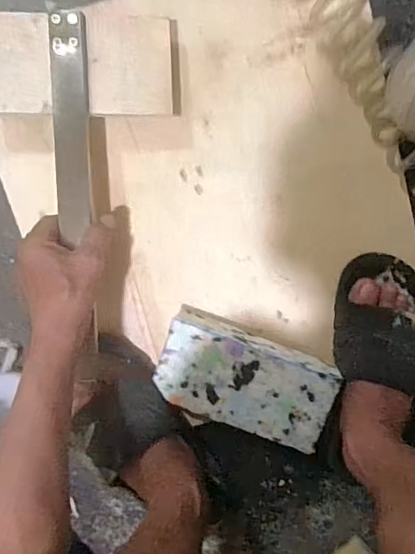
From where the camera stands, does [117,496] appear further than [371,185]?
Yes

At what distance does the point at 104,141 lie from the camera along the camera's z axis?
1.668 ft

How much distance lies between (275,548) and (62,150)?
1.736 ft

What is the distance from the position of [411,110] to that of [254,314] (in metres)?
0.262

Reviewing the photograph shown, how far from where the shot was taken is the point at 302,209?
518 millimetres

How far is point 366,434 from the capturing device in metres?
0.445

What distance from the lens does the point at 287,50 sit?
19.11 inches

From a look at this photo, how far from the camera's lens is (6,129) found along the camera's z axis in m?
0.512

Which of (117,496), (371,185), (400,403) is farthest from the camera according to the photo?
(117,496)

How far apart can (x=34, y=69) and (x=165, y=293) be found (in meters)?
0.255

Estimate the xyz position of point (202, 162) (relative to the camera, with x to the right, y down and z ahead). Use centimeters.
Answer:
(-0.4, -12.3, 51.0)

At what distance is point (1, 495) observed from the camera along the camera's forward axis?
34.6 cm

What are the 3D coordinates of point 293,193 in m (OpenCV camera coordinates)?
(0.097, -0.093, 0.513)

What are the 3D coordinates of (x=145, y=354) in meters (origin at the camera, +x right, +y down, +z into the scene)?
(-0.065, 0.085, 0.518)

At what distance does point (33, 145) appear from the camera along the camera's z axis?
1.711 feet

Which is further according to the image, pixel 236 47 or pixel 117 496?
pixel 117 496

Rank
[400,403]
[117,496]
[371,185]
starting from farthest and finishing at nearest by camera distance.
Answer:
[117,496] → [371,185] → [400,403]

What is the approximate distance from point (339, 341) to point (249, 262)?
137 mm

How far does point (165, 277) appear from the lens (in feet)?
1.745

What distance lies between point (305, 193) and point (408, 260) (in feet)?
0.463

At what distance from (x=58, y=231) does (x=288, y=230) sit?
241 millimetres

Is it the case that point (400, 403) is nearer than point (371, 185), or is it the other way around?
point (400, 403)

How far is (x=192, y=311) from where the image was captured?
53.6 centimetres
